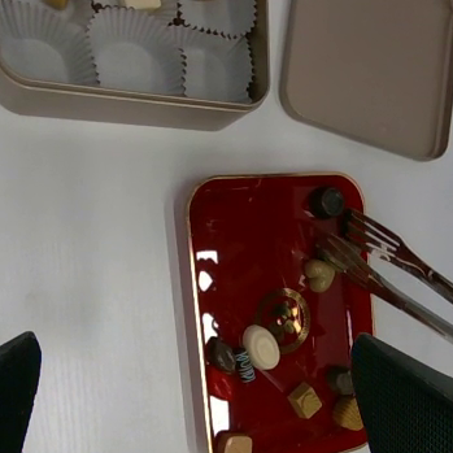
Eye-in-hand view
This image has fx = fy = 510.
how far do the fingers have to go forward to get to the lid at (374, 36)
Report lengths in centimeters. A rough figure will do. Approx. 39 cm.
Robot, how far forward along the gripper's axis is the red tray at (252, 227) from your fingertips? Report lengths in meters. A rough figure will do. Approx. 0.22 m.
